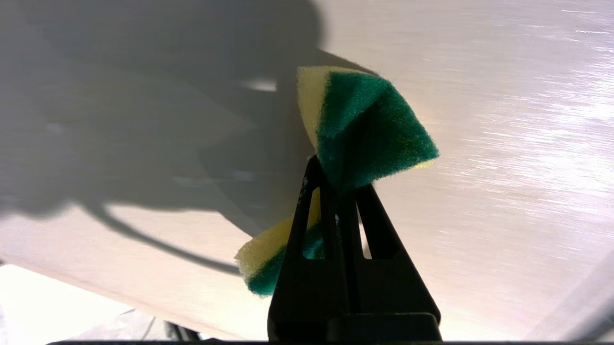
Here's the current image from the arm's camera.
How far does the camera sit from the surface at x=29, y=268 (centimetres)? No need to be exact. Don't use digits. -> twenty-five centimetres
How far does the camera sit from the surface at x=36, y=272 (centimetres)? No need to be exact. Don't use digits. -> twenty-five centimetres
